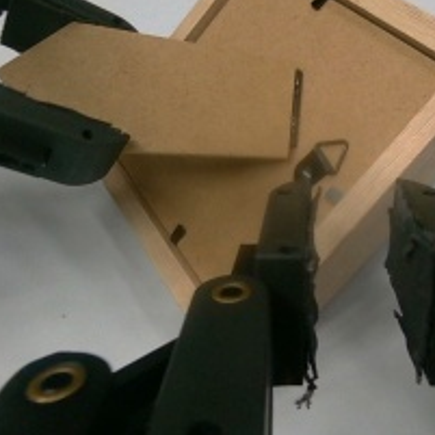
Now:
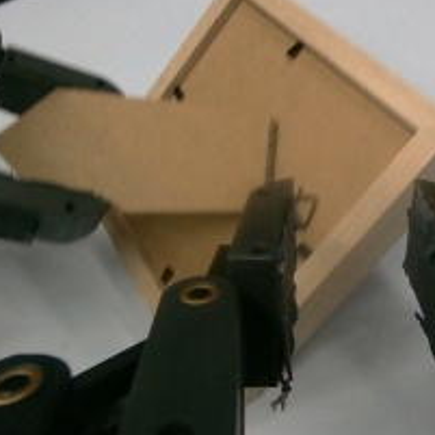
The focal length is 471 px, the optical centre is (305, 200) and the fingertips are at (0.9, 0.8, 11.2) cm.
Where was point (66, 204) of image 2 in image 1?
[82, 131]
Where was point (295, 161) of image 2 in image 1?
[323, 107]
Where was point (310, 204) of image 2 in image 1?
[340, 148]
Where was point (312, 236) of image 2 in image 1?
[343, 180]
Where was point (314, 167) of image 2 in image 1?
[344, 112]
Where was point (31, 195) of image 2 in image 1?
[46, 117]
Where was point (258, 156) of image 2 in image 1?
[283, 103]
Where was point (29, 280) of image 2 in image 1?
[28, 232]
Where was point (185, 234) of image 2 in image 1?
[199, 189]
